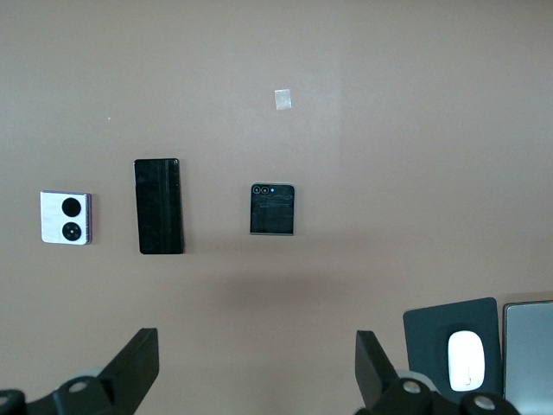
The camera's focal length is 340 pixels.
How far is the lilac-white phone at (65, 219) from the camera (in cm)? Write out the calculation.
Physical size ≈ 8.5 cm
Edges: (65, 193), (65, 244)
Size in pixels = 244 − 193 = 51 px
Distance = focal length × physical size ÷ size in pixels = 340 × 8.5 ÷ 51 = 56.7 cm
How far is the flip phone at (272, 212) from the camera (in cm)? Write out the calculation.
Physical size ≈ 8.4 cm
Edges: (272, 183), (272, 234)
Size in pixels = 234 − 183 = 51 px
Distance = focal length × physical size ÷ size in pixels = 340 × 8.4 ÷ 51 = 56.0 cm
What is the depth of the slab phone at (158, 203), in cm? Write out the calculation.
Physical size ≈ 15.5 cm
Edges: (156, 159), (162, 253)
Size in pixels = √((162 − 156)² + (253 − 159)²) = 94 px
Distance = focal length × physical size ÷ size in pixels = 340 × 15.5 ÷ 94 = 56.1 cm
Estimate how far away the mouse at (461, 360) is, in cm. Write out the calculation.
Physical size ≈ 6.0 cm
Edges: (448, 360), (484, 360)
Size in pixels = 484 − 448 = 36 px
Distance = focal length × physical size ÷ size in pixels = 340 × 6.0 ÷ 36 = 56.7 cm
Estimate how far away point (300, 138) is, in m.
0.54
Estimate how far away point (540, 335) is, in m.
0.57
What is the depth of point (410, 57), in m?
0.52
